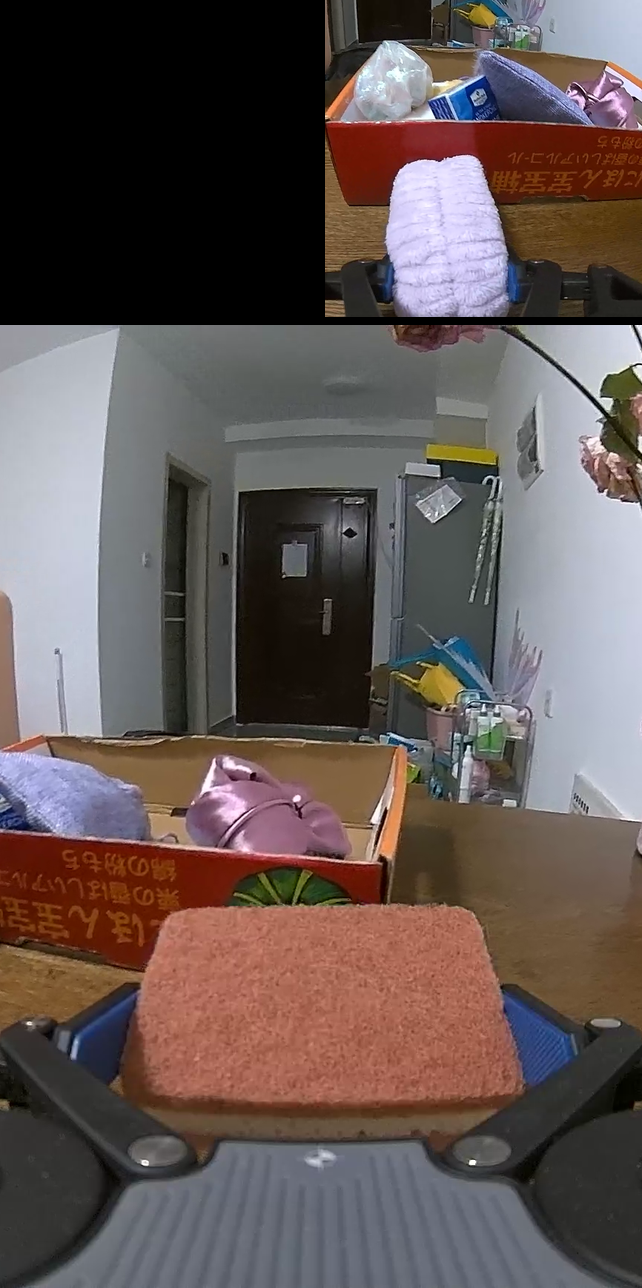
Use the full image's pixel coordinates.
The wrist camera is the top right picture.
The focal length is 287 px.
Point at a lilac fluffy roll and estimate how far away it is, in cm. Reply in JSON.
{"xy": [444, 229], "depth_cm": 12.3}
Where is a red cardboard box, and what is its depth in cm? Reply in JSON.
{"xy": [530, 152], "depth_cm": 17.9}
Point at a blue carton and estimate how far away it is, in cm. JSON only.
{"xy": [466, 103], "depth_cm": 19.0}
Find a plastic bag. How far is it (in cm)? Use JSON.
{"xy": [393, 80], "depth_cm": 19.9}
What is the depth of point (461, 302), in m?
0.11
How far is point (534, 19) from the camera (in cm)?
175.9
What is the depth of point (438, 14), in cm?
372.2
